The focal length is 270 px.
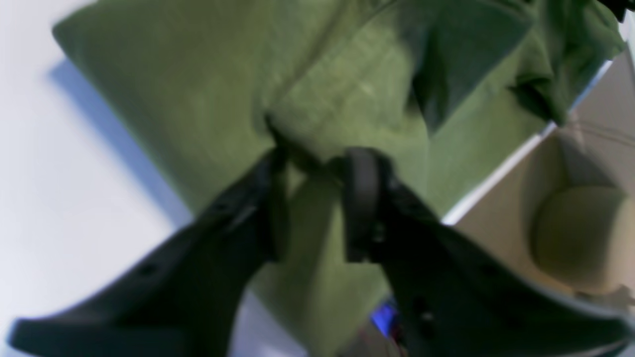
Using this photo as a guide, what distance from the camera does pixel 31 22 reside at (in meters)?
0.11

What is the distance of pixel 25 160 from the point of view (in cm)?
11.2

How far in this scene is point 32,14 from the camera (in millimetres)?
106

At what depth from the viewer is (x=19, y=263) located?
114 mm

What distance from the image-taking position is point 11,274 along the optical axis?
0.371 ft

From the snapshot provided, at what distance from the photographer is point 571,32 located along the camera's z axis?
0.20 metres

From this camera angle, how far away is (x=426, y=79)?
16.1 cm

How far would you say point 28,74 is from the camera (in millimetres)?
109
